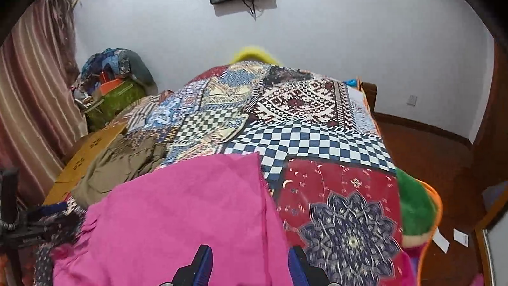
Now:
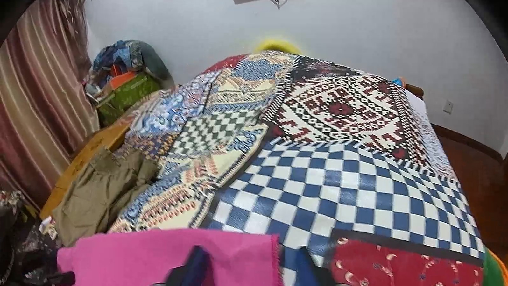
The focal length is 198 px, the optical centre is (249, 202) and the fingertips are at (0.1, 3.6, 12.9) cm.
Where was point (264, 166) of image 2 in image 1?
[248, 134]
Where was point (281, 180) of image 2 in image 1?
[258, 139]
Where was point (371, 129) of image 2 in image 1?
[314, 112]
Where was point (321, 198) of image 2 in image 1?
[279, 145]
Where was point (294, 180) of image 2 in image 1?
[265, 139]
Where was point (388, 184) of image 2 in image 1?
[317, 136]
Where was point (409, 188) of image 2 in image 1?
[331, 137]
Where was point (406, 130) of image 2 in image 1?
[339, 111]
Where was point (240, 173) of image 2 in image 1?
[234, 138]
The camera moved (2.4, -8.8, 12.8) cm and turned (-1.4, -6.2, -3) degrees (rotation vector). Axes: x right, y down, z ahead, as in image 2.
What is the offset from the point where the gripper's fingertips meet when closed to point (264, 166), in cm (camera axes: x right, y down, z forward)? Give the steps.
Match in image 1: (248, 134)
Lens distortion: too large to triangulate
Depth ≈ 18.2 cm
Right of the camera = (x − centre x) × depth / focal length = (264 − 249) × 18.2 / 198 = 1.4 cm
Down from the camera = (y − centre y) × depth / focal length = (166 − 202) × 18.2 / 198 = -3.3 cm
Offset = (right, down, depth) − fingertips = (1.4, -3.3, 18.2) − (0.1, 3.6, 12.9) = (1.3, -6.9, 5.3) cm
Between the fingers? no
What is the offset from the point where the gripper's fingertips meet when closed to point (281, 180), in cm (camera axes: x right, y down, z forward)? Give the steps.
Match in image 1: (258, 139)
Lens distortion: too large to triangulate
Depth ≈ 16.9 cm
Right of the camera = (x − centre x) × depth / focal length = (281 − 249) × 16.9 / 198 = 2.7 cm
Down from the camera = (y − centre y) × depth / focal length = (180 − 202) × 16.9 / 198 = -1.9 cm
Offset = (right, down, depth) − fingertips = (2.7, -1.9, 16.9) − (0.1, 3.6, 12.9) = (2.6, -5.5, 4.0) cm
Between the fingers? no
